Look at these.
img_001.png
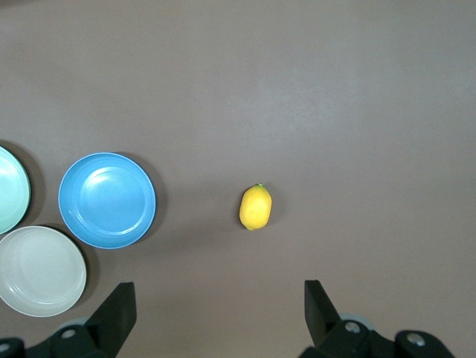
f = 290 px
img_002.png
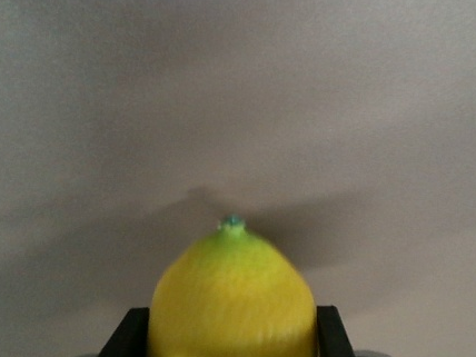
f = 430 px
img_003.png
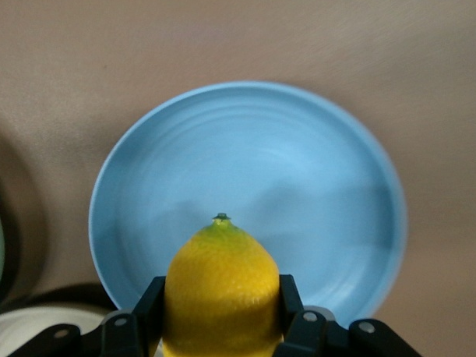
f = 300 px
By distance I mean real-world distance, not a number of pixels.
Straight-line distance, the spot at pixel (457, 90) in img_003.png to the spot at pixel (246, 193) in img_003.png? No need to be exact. 15 cm or so.
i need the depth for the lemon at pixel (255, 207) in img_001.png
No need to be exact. That's 53 cm.
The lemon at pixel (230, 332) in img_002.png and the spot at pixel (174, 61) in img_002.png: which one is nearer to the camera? The lemon at pixel (230, 332) in img_002.png is nearer.
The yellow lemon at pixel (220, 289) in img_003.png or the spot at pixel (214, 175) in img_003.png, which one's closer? The yellow lemon at pixel (220, 289) in img_003.png.
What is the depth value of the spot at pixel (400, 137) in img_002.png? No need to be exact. The camera is 16 cm from the spot at pixel (400, 137) in img_002.png.
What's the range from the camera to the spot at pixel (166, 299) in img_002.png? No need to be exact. Roughly 14 cm.
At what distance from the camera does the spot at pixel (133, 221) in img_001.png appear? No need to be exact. 60 cm.
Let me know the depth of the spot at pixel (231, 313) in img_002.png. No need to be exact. I'd estimate 12 cm.
